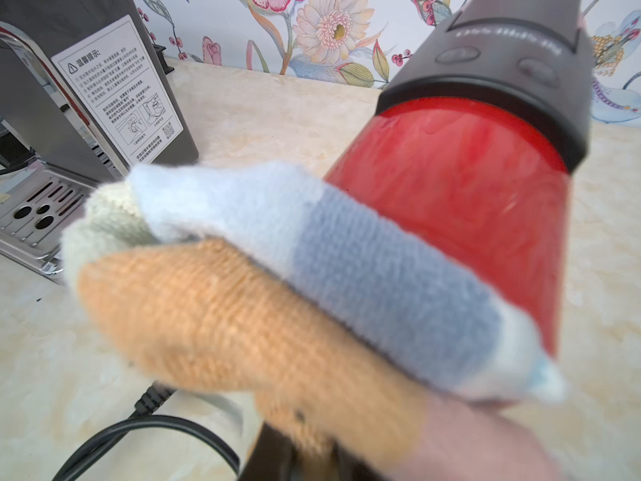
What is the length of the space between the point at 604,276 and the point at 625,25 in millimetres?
307

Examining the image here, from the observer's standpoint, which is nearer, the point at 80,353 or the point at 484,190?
the point at 484,190

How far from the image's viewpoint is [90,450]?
0.568 ft

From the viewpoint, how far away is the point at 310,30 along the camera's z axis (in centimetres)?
44.9

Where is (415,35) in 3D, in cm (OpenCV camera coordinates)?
(14.6, -29.5, 40.9)

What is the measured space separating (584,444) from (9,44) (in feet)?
1.574

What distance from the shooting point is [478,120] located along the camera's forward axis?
7.8cm

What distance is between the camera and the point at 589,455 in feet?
0.653

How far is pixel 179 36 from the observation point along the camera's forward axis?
0.532 meters

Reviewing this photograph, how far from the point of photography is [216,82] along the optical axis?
1.624 feet

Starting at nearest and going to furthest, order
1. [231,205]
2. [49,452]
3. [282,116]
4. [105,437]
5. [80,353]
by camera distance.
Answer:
[231,205] → [105,437] → [49,452] → [80,353] → [282,116]

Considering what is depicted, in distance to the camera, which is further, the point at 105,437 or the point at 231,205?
the point at 105,437

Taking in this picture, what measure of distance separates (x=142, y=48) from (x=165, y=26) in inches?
15.53

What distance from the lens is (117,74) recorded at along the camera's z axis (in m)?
0.233

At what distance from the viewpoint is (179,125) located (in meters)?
0.315

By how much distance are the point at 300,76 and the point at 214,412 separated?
52.4 cm

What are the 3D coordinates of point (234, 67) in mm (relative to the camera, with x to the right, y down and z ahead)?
(-180, -335, 540)

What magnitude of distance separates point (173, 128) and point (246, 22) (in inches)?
11.74

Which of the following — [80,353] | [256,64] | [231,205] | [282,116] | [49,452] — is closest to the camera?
[231,205]

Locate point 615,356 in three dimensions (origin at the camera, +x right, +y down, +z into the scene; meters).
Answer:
(0.242, 0.089, 0.233)

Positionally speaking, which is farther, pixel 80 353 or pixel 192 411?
pixel 80 353

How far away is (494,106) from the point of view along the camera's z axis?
0.080 m

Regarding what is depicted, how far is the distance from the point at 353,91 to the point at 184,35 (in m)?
0.371
